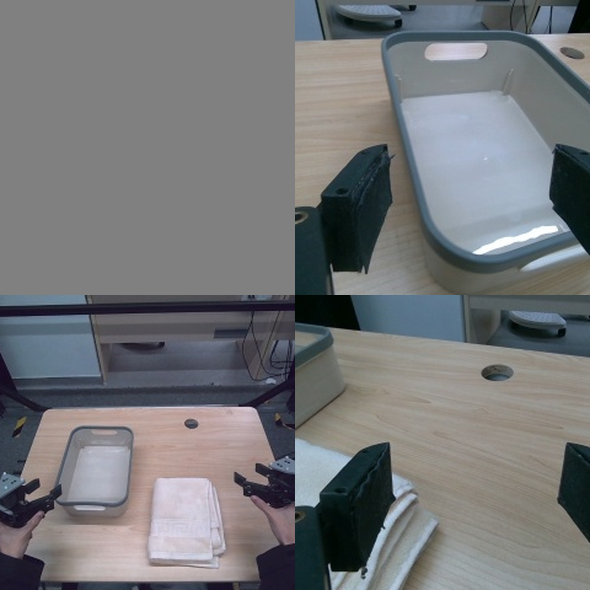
Input: What's the range from the camera to the spot at pixel [573, 423]?
[A] 0.530 m [B] 0.106 m [C] 0.310 m [D] 0.181 m
Output: [C]
Input: Seen from the camera, which is farther off, the spot at pixel [558, 361] or the spot at pixel [347, 317]?
[A] the spot at pixel [347, 317] [B] the spot at pixel [558, 361]
Output: [A]
Input: At what distance from the camera does the spot at pixel [357, 445] appear?
[A] 0.328 m [B] 0.150 m [C] 0.222 m [D] 0.101 m
Output: [A]
Input: Quick one: depth of the spot at pixel [456, 322]?
[A] 2.339 m [B] 1.476 m
Output: [B]
Input: the spot at pixel [454, 392] further than 0.49 m from cam
[A] No [B] Yes
Output: [A]
Input: Estimate the camera's range to the spot at pixel [397, 352].
[A] 0.502 m [B] 0.252 m
Output: [A]
Input: In three-dimensional space, how far apart are the spot at pixel [454, 392] and the spot at pixel [558, 361]?
[A] 0.537 m [B] 0.178 m [C] 0.102 m [D] 0.309 m
Output: [B]
